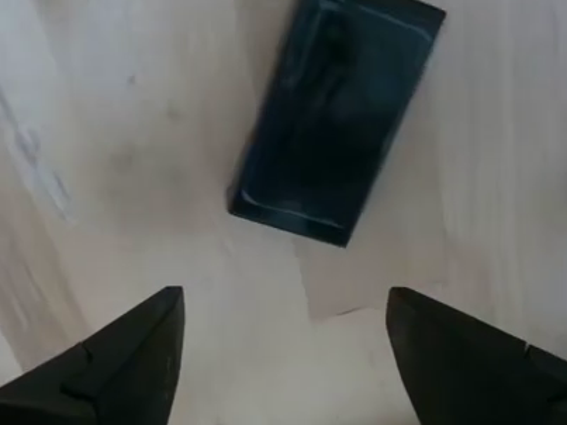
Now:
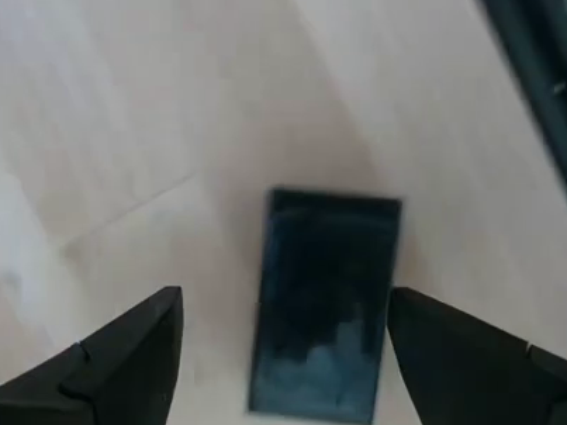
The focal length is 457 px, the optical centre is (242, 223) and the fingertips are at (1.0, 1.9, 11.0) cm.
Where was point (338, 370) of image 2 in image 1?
[327, 191]
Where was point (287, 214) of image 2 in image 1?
[321, 2]
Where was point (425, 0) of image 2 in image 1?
out of view
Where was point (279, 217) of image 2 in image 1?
out of view
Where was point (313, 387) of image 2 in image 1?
[296, 203]
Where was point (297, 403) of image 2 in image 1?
[277, 215]
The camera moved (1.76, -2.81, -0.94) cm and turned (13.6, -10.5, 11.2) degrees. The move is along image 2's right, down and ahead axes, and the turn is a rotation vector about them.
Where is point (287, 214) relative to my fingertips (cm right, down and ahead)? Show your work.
Match in image 1: (321, 2)
Lens distortion: small
With the camera's turn undone = (321, 2) rotated by (-13.6, 10.5, -11.2) degrees = (367, 100)
Disparity in y = 100 − 214 = -114 px
Pixels from centre = 100 − 223 = -123 px
Depth = (focal length × move down − pixels from centre × move ahead) / disparity = (457 × (-2.81) − (-123) × (-0.94)) / (-114) = (-1284.17 − 115.62) / (-114) = -1399.79 / (-114) = 12.3 cm
Right of the camera = (x − centre x) × depth / focal length = (287 − 242) × 12.3 / 457 = 1.2 cm
Down from the camera = (y − centre y) × depth / focal length = (214 − 223) × 12.3 / 457 = -0.2 cm
Offset = (right, down, depth) − fingertips = (1.2, -0.2, 12.3) − (1.0, 1.9, 11.0) = (0.2, -2.1, 1.3) cm
Would the fingertips close on that exact spot? no
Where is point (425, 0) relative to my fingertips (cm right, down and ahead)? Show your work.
Match in image 1: out of view, so can't triangulate
Estimated depth ≈ 11.9 cm
Right of the camera = (x − centre x) × depth / focal length = (425 − 242) × 11.9 / 457 = 4.8 cm
Down from the camera = (y − centre y) × depth / focal length = (0 − 223) × 11.9 / 457 = -5.8 cm
Offset = (right, down, depth) − fingertips = (4.8, -5.8, 11.9) − (1.0, 1.9, 11.0) = (3.8, -7.7, 0.9) cm
Would the fingertips close on that exact spot? no
